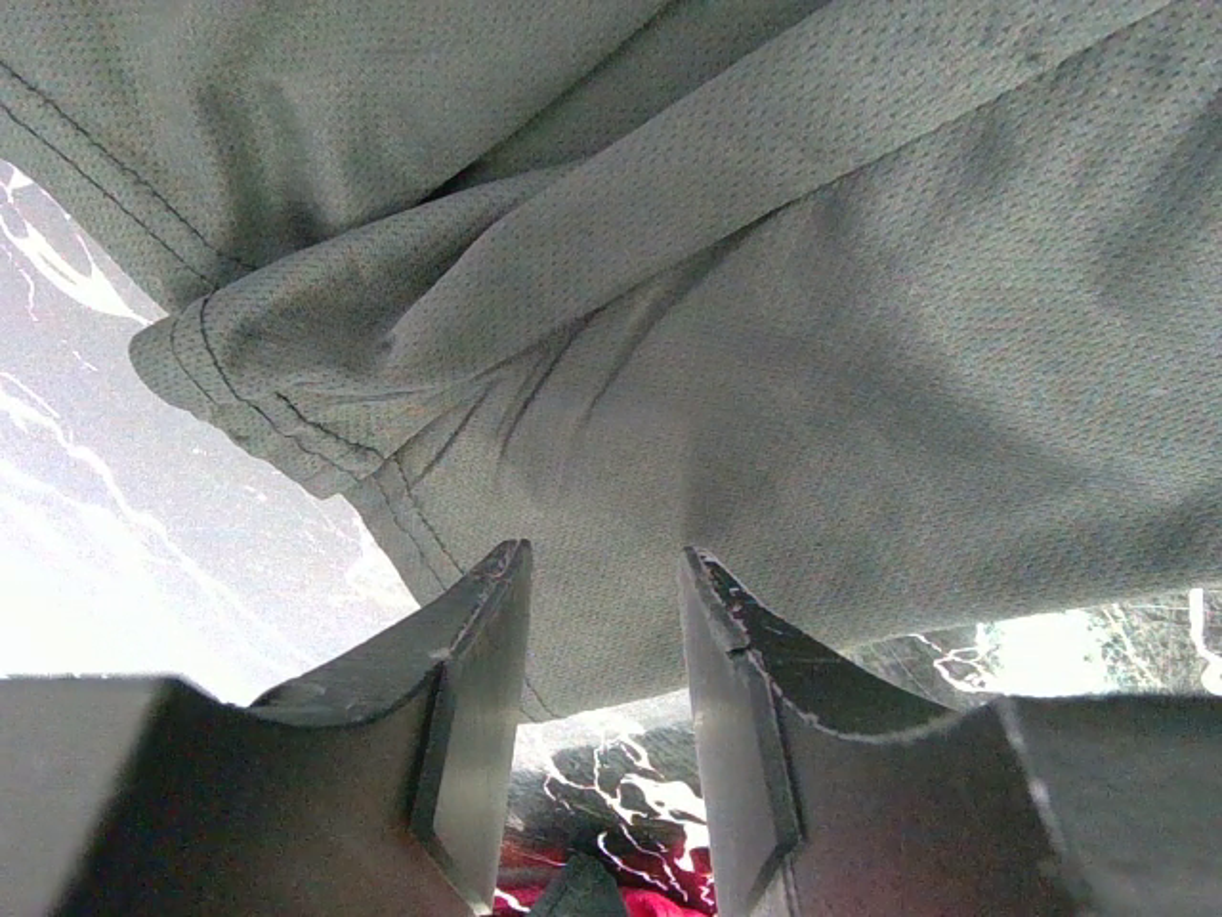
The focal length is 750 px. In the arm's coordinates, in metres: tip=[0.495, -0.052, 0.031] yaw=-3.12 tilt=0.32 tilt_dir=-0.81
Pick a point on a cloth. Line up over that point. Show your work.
Cloth: at (825, 295)
Spot straight below the gripper: (617, 523)
Error right in the picture ≈ 0.033 m
Error up in the picture ≈ 0.057 m
Picture right, in the arm's axes = (cos(yaw), sin(yaw)) = (cos(-3.12), sin(-3.12)) = (-1.000, -0.022)
Picture up, in the arm's axes = (-sin(yaw), cos(yaw)) = (0.022, -1.000)
Move = error right × picture right + error up × picture up = 0.033 × (-1.000, -0.022) + 0.057 × (0.022, -1.000) = (-0.032, -0.058) m
New position = tip + move = (0.495, -0.052) + (-0.032, -0.058) = (0.463, -0.110) m
Distance to move = √((-0.032)² + (-0.058)²) = 0.066 m
Lined up to begin with (within 0.02 m)? 0.066 ≥ 0.02, so no
